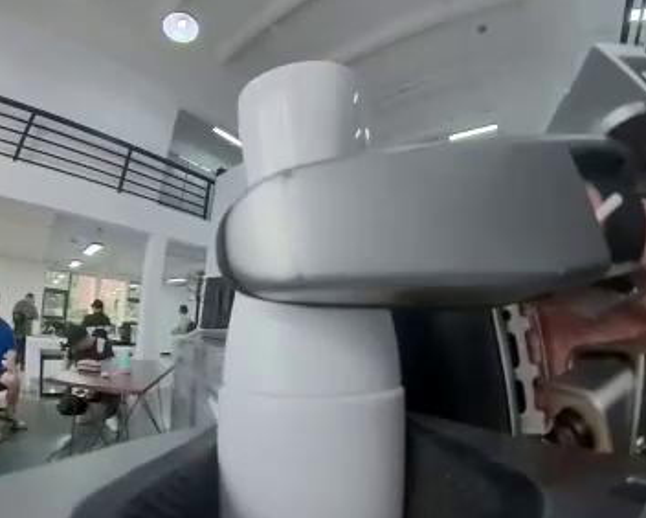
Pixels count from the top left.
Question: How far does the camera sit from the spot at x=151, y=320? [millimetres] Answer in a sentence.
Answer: The camera is separated from the spot at x=151, y=320 by 4673 millimetres.

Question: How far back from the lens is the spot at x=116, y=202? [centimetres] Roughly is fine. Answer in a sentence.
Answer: In camera coordinates, the spot at x=116, y=202 has a depth of 432 centimetres.

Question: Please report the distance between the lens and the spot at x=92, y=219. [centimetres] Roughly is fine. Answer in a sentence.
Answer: Measured from the camera, the spot at x=92, y=219 is 397 centimetres away.

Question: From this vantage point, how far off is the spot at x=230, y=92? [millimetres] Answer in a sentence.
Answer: The camera sees the spot at x=230, y=92 at a depth of 6765 millimetres.

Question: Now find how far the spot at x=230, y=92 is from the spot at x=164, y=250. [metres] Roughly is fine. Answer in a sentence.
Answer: Between the spot at x=164, y=250 and the spot at x=230, y=92, the distance is 4.79 metres.

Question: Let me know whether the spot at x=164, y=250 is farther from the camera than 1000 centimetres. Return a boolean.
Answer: False

